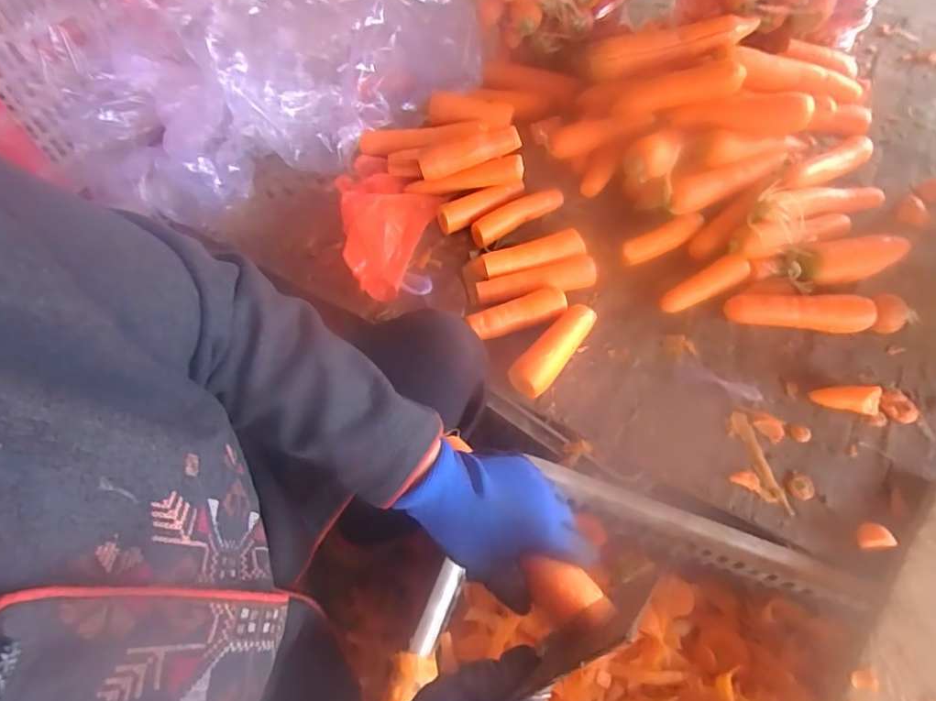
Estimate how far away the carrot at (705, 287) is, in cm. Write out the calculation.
Endpoints: (662, 311), (748, 260)
Real size ~ 12.2 cm
Apparent size = sqrt((748 - 662)**2 + (311 - 260)**2) = 100 px
Focal length ~ 520 px
Distance = focal length * real size / apparent size = 520 * 12.2 / 100 = 63.4 cm
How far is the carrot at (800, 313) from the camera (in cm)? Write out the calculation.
Endpoints: (724, 312), (878, 315)
Real size ~ 18.1 cm
Apparent size = sqrt((878 - 724)**2 + (315 - 312)**2) = 154 px
Distance = focal length * real size / apparent size = 520 * 18.1 / 154 = 61.1 cm
